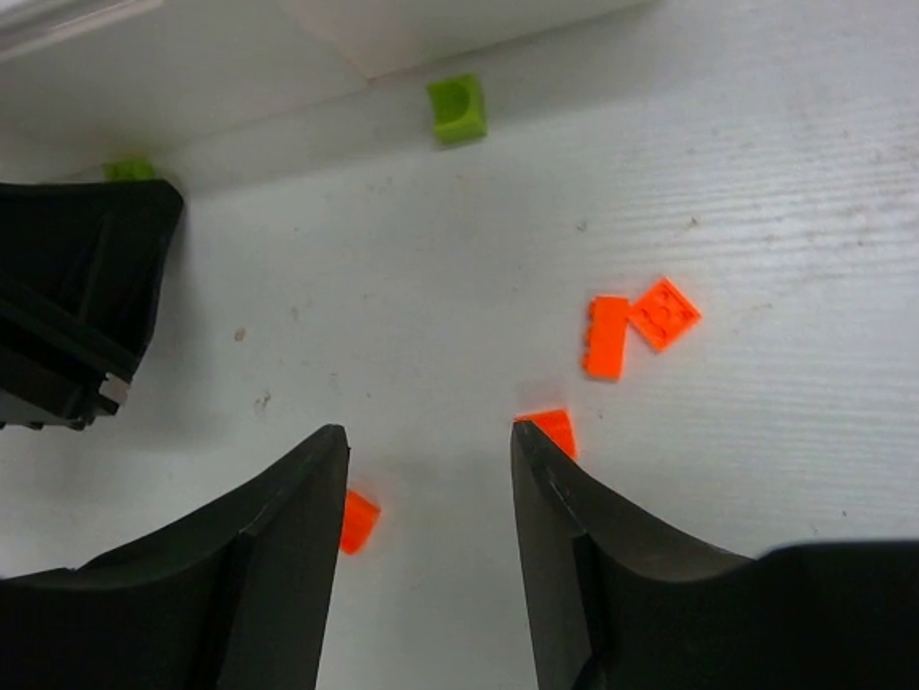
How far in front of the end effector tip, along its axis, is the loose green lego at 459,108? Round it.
11 cm
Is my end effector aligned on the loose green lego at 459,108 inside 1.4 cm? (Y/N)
N
